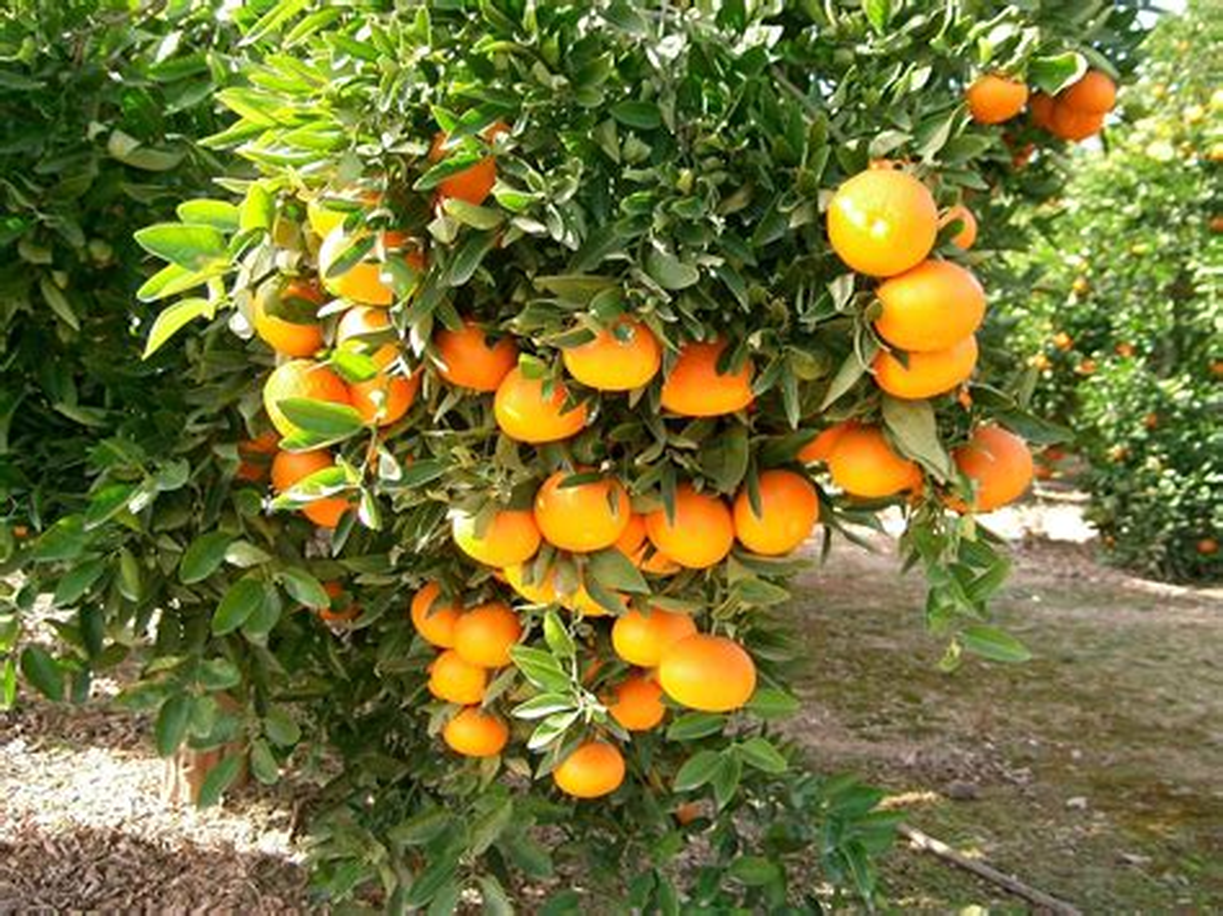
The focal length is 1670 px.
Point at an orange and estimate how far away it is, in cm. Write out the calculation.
Pixel: (930, 308)
Edge pixels: (875, 323), (984, 292)
Size in the image = sqrt((984 - 875)^2 + (323 - 292)^2) = 113 px
Actual size ≈ 6.9 cm
Distance = focal length * actual size / size in the image = 1670 * 6.9 / 113 = 102.0 cm
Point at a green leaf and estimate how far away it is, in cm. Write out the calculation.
Pixel: (184, 243)
Edge pixels: (138, 236), (223, 248)
Size in the image = sqrt((223 - 138)^2 + (248 - 236)^2) = 86 px
Actual size ≈ 6.0 cm
Distance = focal length * actual size / size in the image = 1670 * 6.0 / 86 = 116.5 cm
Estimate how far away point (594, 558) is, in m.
1.175
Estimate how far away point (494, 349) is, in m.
1.139
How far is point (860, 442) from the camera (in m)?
1.115
